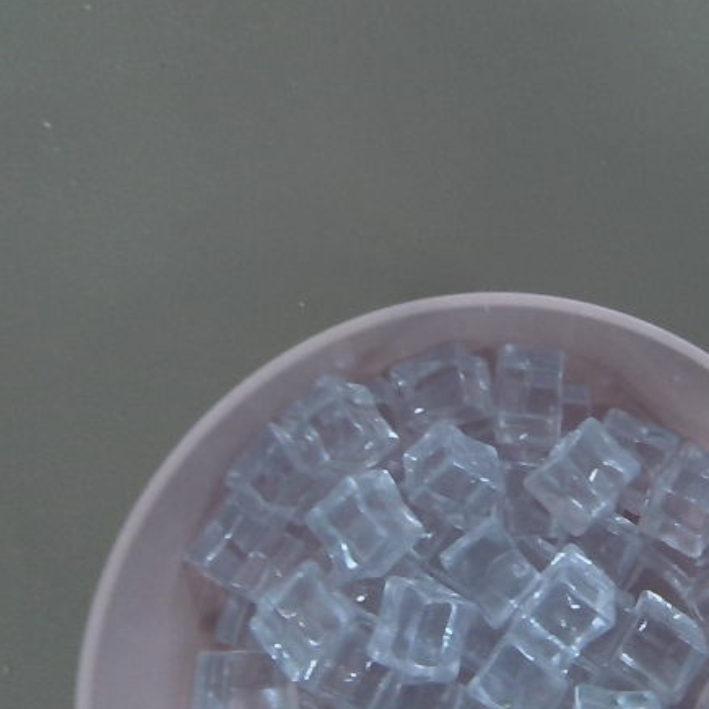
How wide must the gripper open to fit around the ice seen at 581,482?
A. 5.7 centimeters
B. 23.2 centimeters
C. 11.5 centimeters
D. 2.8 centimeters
D. 2.8 centimeters
